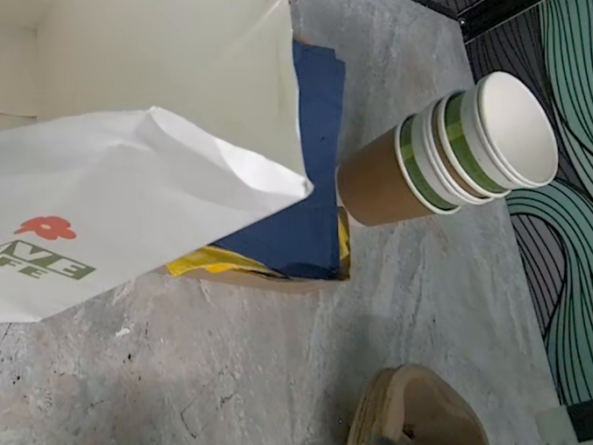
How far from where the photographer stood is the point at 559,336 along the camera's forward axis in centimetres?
84.9

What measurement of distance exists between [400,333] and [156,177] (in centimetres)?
46.2

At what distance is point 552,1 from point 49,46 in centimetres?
73.0

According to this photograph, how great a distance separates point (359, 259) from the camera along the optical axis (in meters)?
0.603

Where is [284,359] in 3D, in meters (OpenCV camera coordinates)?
(-0.016, 0.100, 0.508)

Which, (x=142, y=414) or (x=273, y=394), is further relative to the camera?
(x=273, y=394)

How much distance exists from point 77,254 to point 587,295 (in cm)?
72.2

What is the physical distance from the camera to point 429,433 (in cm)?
54.2

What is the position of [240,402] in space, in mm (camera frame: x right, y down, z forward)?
(-47, 123, 469)

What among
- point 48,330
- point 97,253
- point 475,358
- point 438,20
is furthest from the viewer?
point 438,20

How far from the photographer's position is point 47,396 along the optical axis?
1.201 feet

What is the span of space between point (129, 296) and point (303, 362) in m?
0.165

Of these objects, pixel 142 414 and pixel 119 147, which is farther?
pixel 142 414

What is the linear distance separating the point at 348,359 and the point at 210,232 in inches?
14.32

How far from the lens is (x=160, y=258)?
9.67 inches

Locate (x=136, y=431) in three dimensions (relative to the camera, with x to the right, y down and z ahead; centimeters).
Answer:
(-11.0, 12.9, 40.4)

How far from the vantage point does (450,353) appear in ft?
2.155

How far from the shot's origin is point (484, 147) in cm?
47.9

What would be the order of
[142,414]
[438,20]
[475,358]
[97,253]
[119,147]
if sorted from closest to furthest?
[119,147]
[97,253]
[142,414]
[475,358]
[438,20]

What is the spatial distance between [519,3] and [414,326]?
1.641 feet

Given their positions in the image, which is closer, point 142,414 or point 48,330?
point 48,330

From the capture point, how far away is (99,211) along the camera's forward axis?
0.687ft

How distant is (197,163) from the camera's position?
173mm
